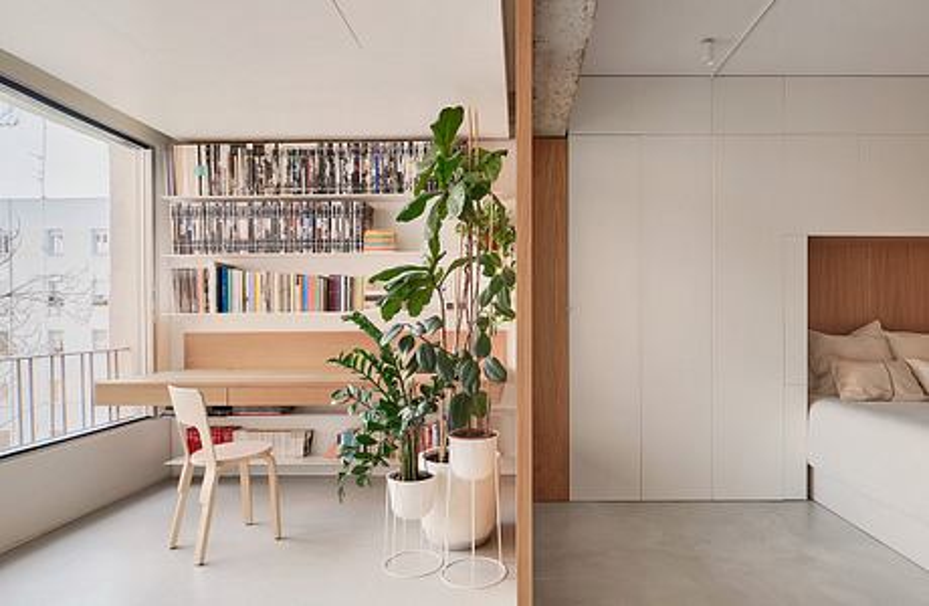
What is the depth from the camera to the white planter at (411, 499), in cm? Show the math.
Edge pixels: (386, 486), (437, 486)
True size across the line of sight: about 23.1 cm
Apparent size = 437 - 386 = 51 px
Focal length: about 650 px
Distance = focal length * true size / apparent size = 650 * 23.1 / 51 = 294.4 cm
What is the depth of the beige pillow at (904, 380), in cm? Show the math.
Edge pixels: (892, 397), (928, 397)
True size across the line of sight: about 22.5 cm
Apparent size = 928 - 892 = 36 px
Distance = focal length * true size / apparent size = 650 * 22.5 / 36 = 406.2 cm
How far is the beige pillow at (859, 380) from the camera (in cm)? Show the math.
Edge pixels: (833, 379), (891, 379)
True size across the line of sight: about 35.5 cm
Apparent size = 891 - 833 = 58 px
Distance = focal length * true size / apparent size = 650 * 35.5 / 58 = 397.8 cm
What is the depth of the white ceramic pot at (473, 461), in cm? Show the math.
Edge pixels: (448, 455), (498, 455)
True size across the line of sight: about 22.0 cm
Apparent size = 498 - 448 = 50 px
Distance = focal length * true size / apparent size = 650 * 22.0 / 50 = 286.0 cm
